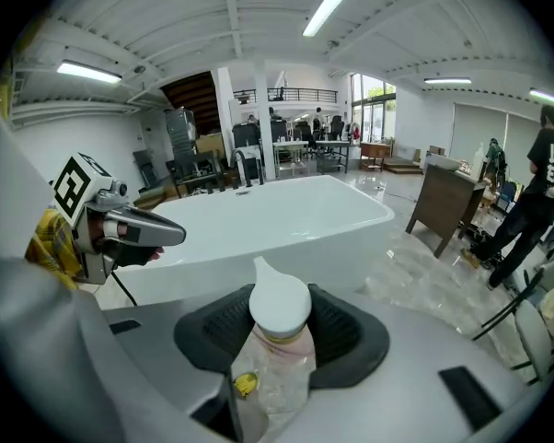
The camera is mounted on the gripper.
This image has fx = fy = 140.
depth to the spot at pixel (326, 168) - 3.209 meters.
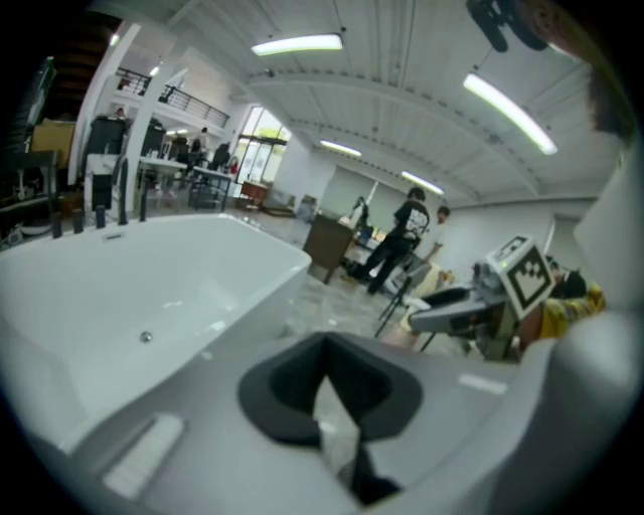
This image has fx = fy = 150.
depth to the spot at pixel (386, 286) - 2.275 meters.
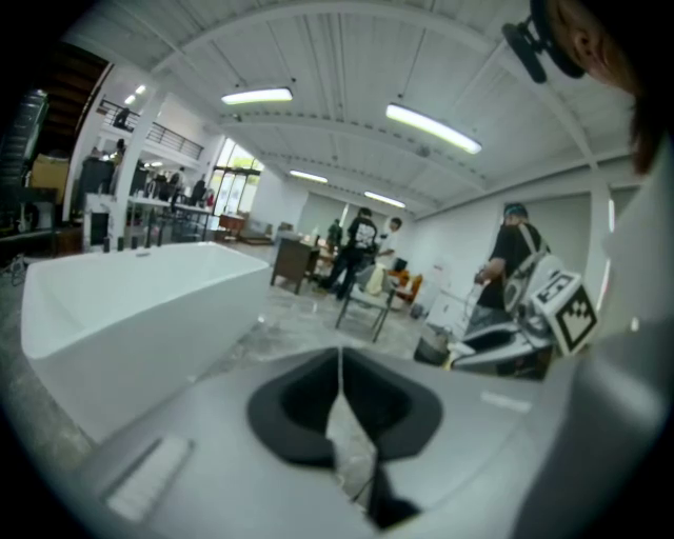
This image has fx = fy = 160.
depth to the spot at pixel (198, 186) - 2.752 meters.
